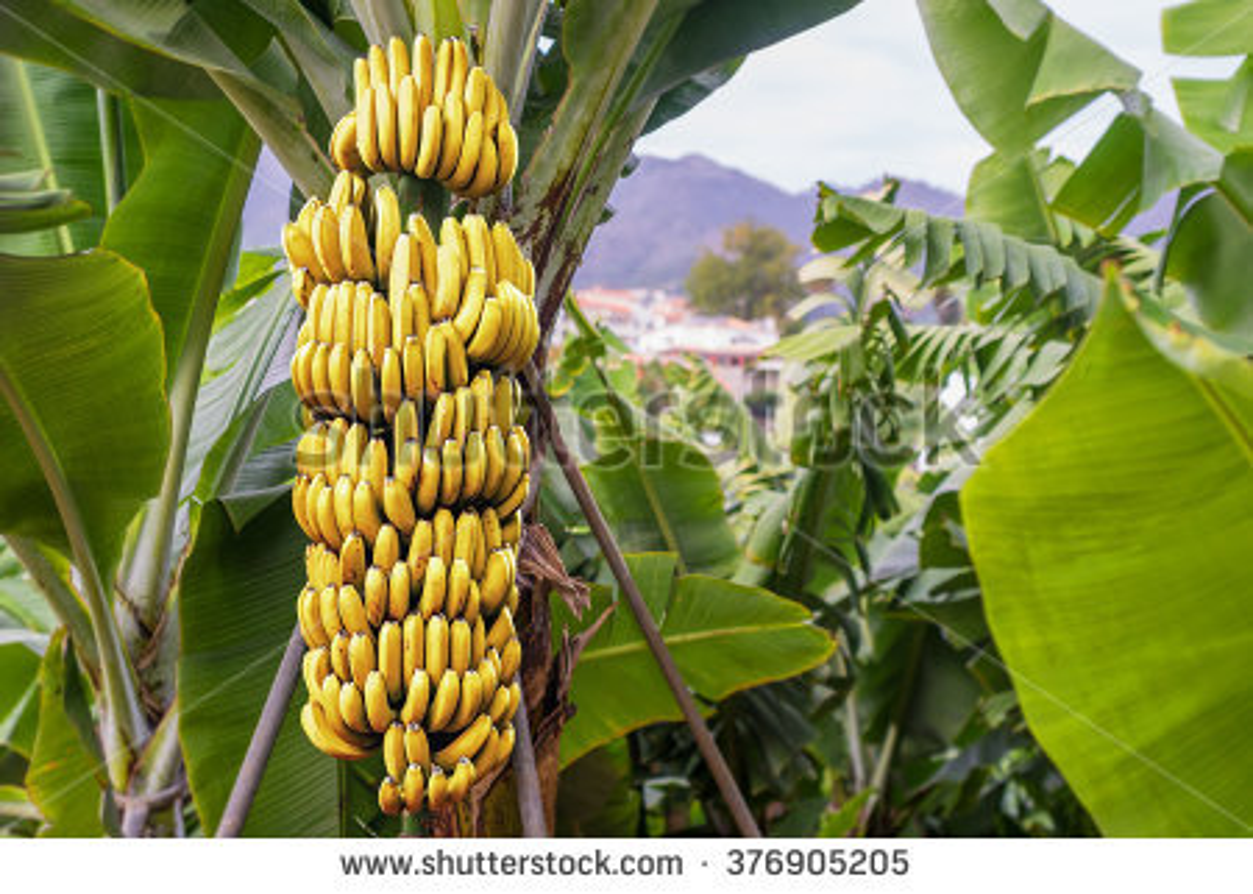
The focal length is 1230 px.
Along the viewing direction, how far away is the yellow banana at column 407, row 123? 170.7 cm
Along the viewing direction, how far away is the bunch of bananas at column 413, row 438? 168.6 cm
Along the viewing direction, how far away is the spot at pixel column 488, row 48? 188.2 cm
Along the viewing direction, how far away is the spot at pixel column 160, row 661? 244.0 cm
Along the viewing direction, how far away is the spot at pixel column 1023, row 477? 138.8 cm
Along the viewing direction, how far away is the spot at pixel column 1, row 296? 200.3 cm
